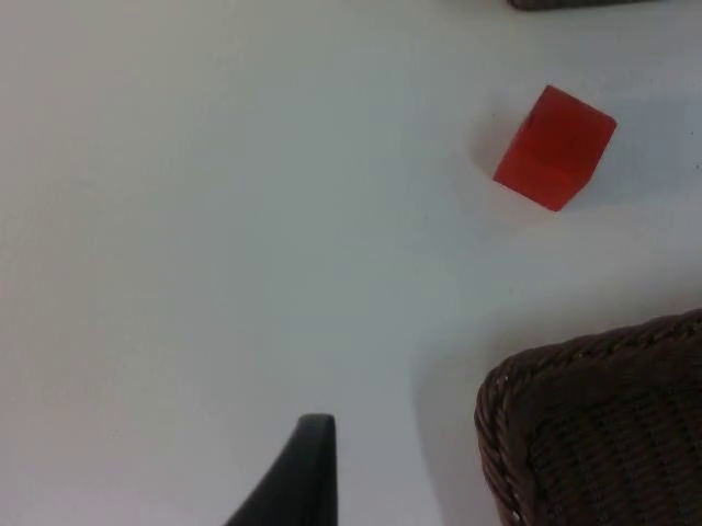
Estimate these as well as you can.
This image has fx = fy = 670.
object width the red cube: 2.0 inches
